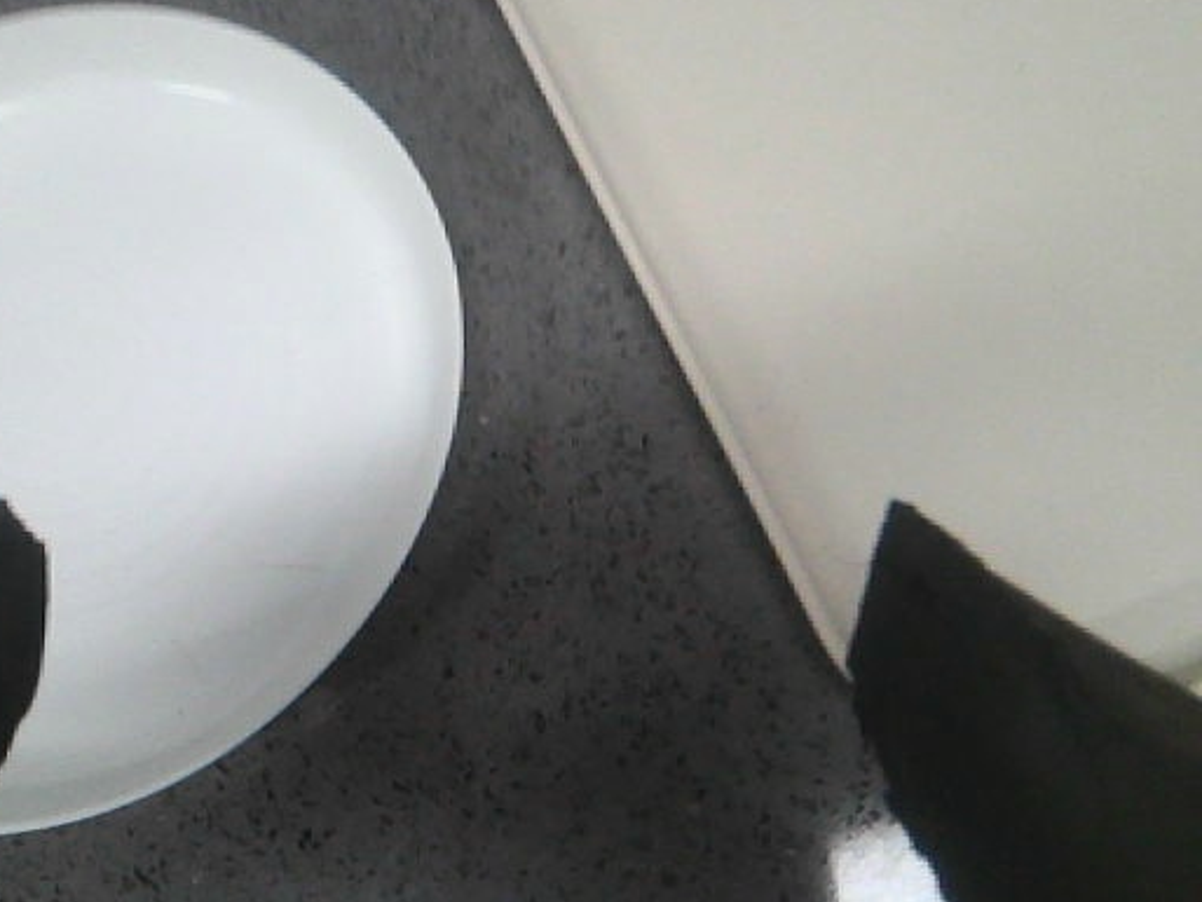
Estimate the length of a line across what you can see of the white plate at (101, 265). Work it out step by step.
True span ≈ 18.4 cm
Edge pixels: (82, 8), (82, 816)
Apparent span = 816 − 8 = 808 px
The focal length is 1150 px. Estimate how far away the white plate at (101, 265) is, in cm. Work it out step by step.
Distance = focal length × true span ÷ apparent span = 1150 × 18.4 ÷ 808 = 26.2 cm
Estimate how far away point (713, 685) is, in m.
0.225
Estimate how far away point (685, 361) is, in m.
0.236
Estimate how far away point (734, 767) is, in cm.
22.0
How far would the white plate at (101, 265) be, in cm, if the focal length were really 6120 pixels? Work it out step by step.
Distance = focal length × true span ÷ apparent span = 6120 × 18.4 ÷ 808 = 139.4 cm
